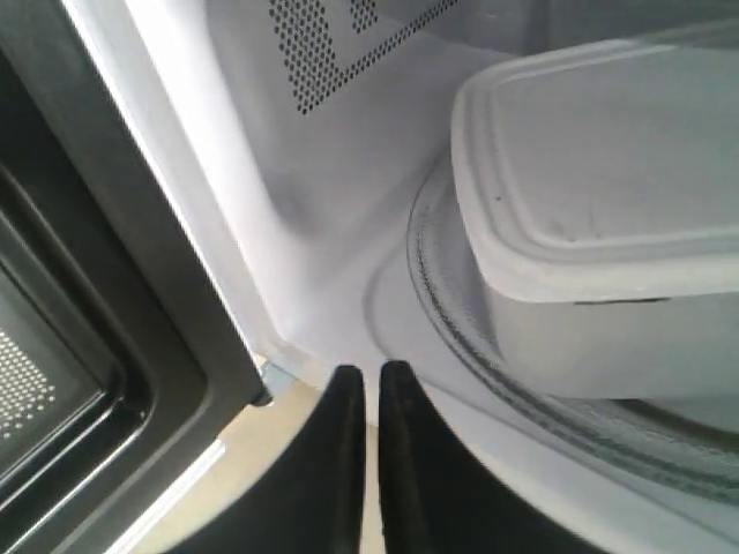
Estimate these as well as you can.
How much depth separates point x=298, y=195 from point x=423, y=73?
By about 60mm.
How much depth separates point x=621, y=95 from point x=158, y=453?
By about 35mm.
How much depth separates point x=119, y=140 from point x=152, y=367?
By about 45mm.
